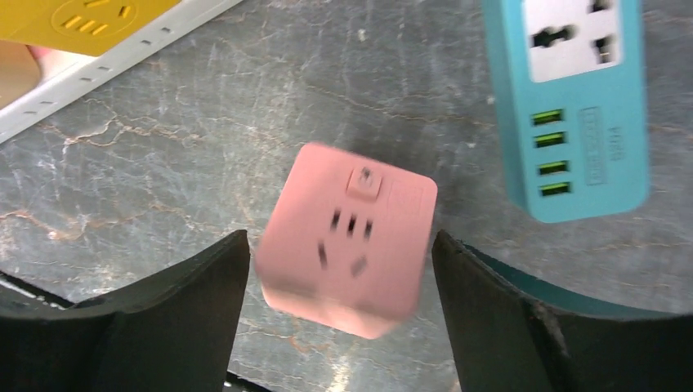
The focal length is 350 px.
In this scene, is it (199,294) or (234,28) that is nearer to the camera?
(199,294)

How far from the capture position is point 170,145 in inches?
8.13

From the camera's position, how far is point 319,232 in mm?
129

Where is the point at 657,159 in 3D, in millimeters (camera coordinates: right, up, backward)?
(154, 18, -172)

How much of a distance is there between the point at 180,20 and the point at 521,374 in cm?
20.5

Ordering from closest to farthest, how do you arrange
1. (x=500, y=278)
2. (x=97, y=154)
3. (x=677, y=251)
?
1. (x=500, y=278)
2. (x=677, y=251)
3. (x=97, y=154)

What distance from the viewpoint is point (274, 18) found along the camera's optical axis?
0.183 meters

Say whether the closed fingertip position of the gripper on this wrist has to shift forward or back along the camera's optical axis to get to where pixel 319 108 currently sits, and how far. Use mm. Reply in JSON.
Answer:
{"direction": "forward", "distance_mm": 40}

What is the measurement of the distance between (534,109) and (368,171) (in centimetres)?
7.5

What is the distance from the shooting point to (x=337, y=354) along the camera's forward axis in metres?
0.220

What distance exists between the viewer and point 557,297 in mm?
79

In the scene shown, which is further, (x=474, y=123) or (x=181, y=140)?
(x=181, y=140)

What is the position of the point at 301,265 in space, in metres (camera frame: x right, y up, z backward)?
(-0.015, -0.024, -0.124)

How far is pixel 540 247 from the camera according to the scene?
18.9 cm

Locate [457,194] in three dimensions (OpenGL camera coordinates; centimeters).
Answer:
(6.0, 0.1, -18.9)

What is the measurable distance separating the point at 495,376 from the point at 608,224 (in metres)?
0.138

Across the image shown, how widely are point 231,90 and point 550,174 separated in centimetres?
16.5

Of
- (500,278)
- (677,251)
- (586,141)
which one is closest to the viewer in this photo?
(500,278)

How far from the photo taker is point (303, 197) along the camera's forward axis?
0.443 ft

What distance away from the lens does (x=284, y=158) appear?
19.8 cm

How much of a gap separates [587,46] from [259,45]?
5.97 inches

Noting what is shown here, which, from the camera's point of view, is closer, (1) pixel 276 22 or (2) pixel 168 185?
(1) pixel 276 22

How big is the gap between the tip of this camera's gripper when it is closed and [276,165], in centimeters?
7.2

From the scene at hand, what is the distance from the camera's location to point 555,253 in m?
0.188

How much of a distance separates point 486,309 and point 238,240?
0.288 feet

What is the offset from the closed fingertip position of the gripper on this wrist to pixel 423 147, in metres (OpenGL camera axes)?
(0.043, 0.043, -0.037)

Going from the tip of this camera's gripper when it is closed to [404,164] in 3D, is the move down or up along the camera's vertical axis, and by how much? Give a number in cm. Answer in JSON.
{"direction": "up", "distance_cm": 3.4}
